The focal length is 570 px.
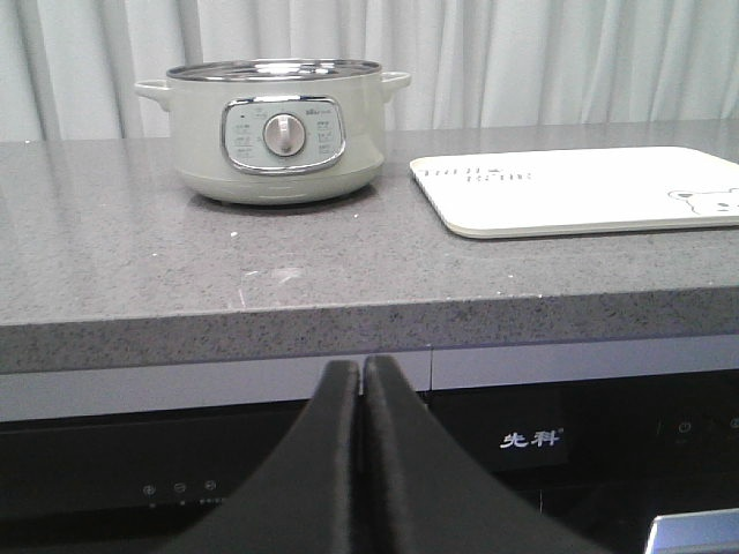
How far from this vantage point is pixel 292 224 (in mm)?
569

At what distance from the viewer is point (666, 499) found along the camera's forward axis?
526 millimetres

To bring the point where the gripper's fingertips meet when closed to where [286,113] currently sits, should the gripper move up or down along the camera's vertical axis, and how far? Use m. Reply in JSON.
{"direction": "up", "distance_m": 0.162}

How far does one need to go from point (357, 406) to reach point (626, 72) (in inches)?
43.29

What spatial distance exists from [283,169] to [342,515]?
1.678 ft

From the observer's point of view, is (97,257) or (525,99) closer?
(97,257)

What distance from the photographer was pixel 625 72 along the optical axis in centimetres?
102.6

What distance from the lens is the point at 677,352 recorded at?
46.1 centimetres

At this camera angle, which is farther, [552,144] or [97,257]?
[552,144]

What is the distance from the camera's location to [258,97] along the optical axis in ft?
1.778

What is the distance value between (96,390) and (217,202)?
267 millimetres

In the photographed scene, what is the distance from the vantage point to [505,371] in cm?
45.7

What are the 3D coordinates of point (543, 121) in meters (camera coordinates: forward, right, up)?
(1.038, 0.338, 0.236)

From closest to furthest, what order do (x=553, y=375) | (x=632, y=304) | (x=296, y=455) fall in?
(x=296, y=455)
(x=632, y=304)
(x=553, y=375)

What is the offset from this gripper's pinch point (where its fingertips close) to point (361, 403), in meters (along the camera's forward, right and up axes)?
(-0.015, 0.001, 0.002)

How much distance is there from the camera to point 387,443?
0.084 metres

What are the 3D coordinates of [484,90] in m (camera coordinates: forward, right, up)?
(1.004, 0.224, 0.283)

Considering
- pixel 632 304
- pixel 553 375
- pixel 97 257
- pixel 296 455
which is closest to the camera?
pixel 296 455

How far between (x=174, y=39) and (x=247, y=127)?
0.493 m

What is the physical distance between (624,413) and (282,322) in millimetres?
300

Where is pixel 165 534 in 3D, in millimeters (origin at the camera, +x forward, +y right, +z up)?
(491, -163, -242)

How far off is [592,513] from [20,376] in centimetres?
49.5

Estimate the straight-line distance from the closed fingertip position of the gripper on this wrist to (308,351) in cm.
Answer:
30.9

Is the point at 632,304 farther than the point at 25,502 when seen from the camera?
No

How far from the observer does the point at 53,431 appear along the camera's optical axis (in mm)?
441

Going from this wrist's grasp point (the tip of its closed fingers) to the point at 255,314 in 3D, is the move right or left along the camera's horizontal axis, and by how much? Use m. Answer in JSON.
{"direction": "left", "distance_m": 0.072}

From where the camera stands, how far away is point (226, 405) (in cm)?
44.6
